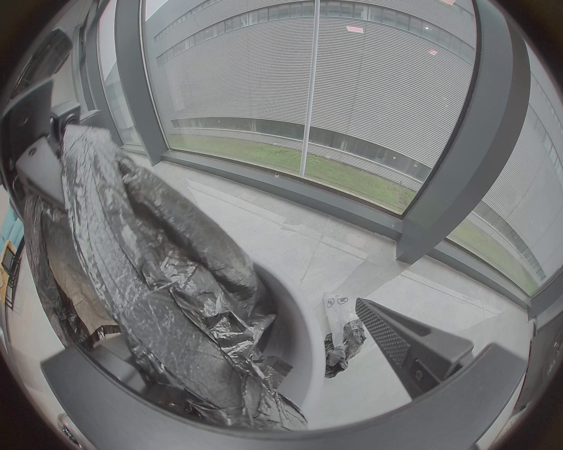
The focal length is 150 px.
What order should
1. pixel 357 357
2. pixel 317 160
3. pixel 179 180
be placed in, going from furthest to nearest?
1. pixel 179 180
2. pixel 317 160
3. pixel 357 357

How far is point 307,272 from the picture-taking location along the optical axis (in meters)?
0.407

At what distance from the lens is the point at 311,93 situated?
0.358 m

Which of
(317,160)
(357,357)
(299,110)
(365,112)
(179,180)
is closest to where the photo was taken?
(357,357)

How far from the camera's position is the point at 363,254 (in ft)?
1.434

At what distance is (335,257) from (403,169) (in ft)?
1.145

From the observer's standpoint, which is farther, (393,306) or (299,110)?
(299,110)

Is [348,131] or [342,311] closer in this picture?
[342,311]

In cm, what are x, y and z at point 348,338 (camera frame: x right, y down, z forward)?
(13.1, 21.8, 23.9)

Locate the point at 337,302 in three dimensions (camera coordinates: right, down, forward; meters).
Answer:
(0.125, 0.169, 0.305)

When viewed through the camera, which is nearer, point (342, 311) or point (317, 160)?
point (342, 311)

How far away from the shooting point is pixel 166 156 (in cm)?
80.9

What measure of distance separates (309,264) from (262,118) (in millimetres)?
523

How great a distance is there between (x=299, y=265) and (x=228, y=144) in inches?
23.96

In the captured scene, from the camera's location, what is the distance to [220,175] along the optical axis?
679mm

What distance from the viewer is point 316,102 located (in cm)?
37.1

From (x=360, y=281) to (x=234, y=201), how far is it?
51.8 cm

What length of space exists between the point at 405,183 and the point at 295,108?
43.1 cm

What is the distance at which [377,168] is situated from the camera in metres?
0.422

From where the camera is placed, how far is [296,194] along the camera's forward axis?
554mm

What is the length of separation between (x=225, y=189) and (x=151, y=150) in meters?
0.724

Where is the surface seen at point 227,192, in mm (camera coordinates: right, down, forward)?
(-227, -143, 619)

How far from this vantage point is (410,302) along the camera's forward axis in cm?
33.1
